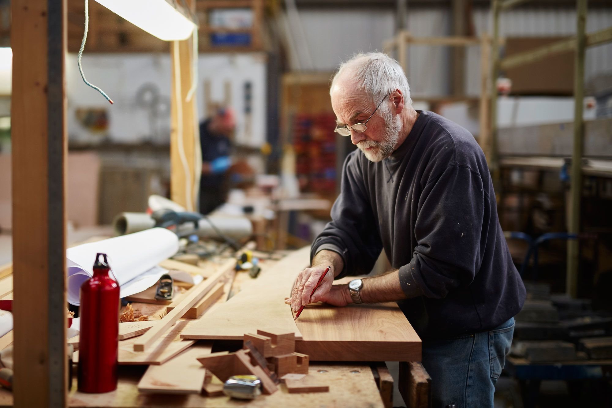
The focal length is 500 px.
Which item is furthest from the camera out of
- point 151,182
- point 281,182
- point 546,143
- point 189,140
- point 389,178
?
point 281,182

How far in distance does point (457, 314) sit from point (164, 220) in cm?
158

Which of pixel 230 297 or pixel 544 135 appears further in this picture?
pixel 544 135

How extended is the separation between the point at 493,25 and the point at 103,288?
5.02 metres

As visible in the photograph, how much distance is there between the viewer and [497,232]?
178 centimetres

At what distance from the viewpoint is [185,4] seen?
247cm

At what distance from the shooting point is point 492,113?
528 cm

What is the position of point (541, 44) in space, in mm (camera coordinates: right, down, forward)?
(2980, -2021, 6383)

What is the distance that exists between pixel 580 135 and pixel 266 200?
146 inches

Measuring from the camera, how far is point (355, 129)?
1.85 m

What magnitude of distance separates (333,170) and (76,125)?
489cm

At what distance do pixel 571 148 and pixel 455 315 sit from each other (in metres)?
2.84

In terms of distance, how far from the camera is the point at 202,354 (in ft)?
4.59

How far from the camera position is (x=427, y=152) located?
5.75 ft

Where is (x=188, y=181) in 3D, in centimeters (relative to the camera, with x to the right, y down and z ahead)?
(-72, -14, 308)

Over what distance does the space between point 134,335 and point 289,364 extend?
513 millimetres

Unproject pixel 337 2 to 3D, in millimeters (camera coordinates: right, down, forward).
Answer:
(685, -4307, 10805)

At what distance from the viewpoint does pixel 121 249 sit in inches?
75.7

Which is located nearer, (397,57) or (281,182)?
(281,182)

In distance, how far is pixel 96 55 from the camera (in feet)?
24.2

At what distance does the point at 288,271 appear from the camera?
91.0 inches

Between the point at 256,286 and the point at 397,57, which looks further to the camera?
the point at 397,57

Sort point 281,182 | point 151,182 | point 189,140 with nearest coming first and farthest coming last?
point 189,140
point 151,182
point 281,182
